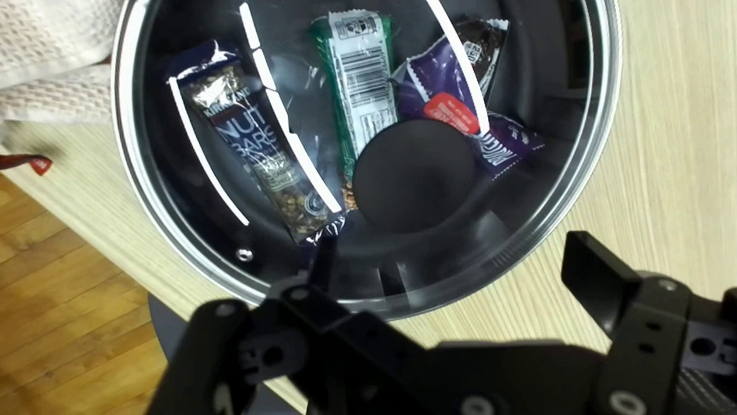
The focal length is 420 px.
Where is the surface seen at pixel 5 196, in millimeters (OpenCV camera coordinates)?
(-872, -28, 1008)

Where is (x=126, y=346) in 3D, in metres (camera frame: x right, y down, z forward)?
(-0.755, 0.426, 1.303)

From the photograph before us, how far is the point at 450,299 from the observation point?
1.011 feet

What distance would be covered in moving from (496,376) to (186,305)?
323 millimetres

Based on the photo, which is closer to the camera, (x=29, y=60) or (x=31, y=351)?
(x=29, y=60)

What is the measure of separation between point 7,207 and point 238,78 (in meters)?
1.119

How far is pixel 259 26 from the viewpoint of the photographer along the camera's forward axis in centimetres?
25.2

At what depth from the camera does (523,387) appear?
85 millimetres

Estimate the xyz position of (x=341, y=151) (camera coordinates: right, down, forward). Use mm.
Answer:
(-21, -40, 295)

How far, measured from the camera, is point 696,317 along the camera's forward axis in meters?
0.111

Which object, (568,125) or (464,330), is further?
(464,330)

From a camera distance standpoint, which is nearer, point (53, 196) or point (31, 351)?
point (53, 196)

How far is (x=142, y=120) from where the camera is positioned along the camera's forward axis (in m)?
0.215

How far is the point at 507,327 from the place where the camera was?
1.460 feet

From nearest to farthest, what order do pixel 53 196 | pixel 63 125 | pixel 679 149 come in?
pixel 63 125 < pixel 53 196 < pixel 679 149

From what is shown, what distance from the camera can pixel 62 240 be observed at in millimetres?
1091

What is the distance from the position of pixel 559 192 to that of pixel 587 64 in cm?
8.4

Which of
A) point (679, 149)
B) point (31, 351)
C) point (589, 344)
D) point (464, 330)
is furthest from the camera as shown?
point (31, 351)

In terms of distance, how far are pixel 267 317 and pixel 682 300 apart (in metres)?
0.110

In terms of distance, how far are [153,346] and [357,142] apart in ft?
4.400

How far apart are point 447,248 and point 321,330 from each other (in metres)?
0.255

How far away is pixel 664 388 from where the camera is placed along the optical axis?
7.4cm

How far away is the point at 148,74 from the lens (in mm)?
212
